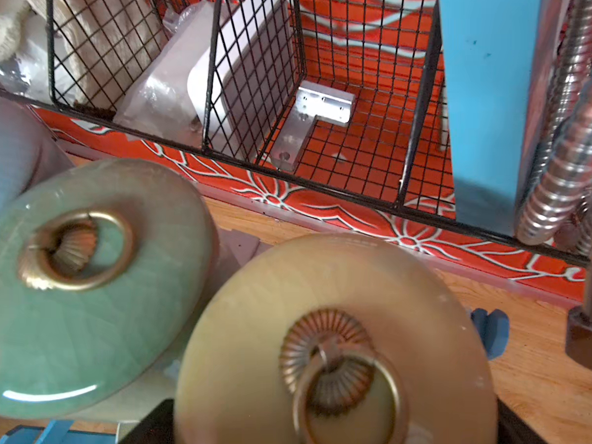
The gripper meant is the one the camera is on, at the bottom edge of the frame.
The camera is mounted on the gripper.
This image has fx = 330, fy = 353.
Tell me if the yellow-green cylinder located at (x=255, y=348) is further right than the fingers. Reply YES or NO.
NO.
